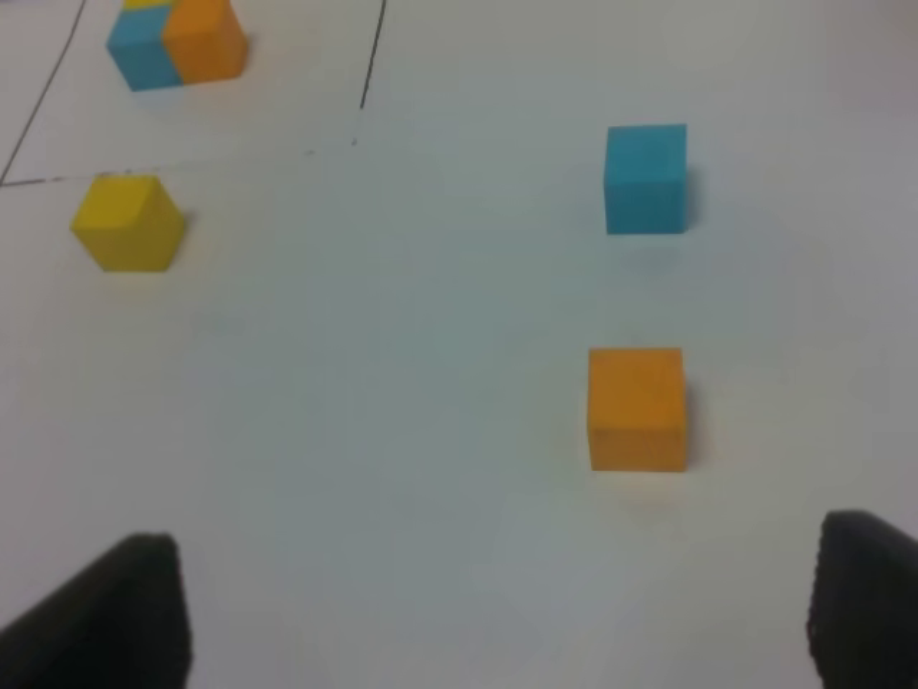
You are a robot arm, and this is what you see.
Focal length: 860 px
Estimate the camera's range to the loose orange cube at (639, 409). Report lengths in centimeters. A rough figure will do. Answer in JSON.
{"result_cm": 36}
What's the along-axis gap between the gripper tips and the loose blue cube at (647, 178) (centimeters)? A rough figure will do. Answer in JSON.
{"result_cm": 33}
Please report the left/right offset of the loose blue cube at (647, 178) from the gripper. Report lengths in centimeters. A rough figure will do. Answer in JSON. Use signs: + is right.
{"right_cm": 9}
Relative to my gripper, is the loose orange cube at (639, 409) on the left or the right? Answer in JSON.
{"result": "right"}
